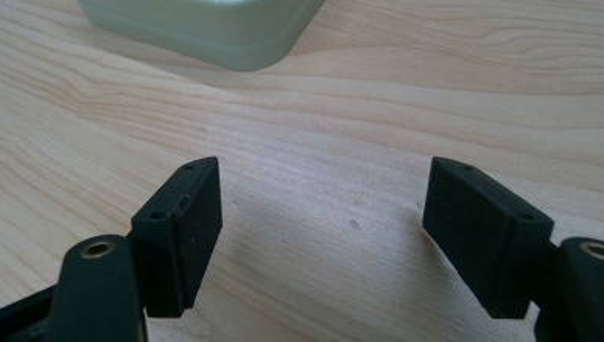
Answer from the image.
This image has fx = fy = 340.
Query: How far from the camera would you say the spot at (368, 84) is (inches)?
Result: 5.5
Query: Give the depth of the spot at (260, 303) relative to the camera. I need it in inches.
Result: 4.0
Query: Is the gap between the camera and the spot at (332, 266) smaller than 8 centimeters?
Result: No.
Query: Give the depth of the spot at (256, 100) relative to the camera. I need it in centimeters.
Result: 14.1
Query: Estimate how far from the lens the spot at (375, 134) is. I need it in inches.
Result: 5.0
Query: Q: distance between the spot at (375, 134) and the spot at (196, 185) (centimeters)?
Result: 7.4
